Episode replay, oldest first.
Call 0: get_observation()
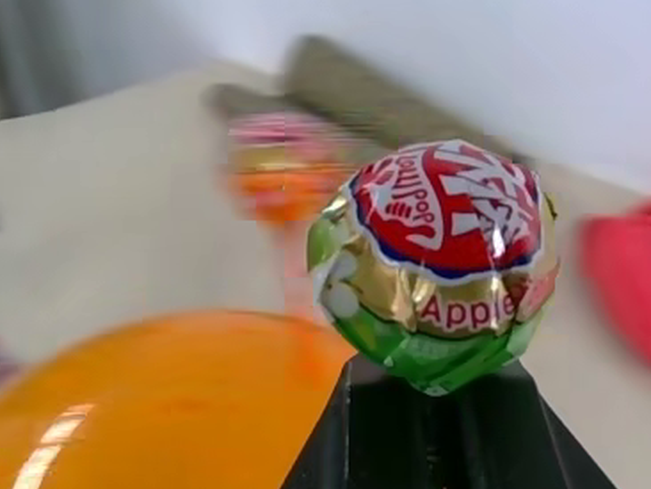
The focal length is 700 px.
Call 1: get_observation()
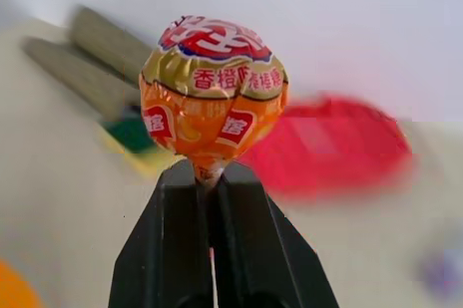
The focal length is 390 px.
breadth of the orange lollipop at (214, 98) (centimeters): 3.1
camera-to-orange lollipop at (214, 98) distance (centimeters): 7.4
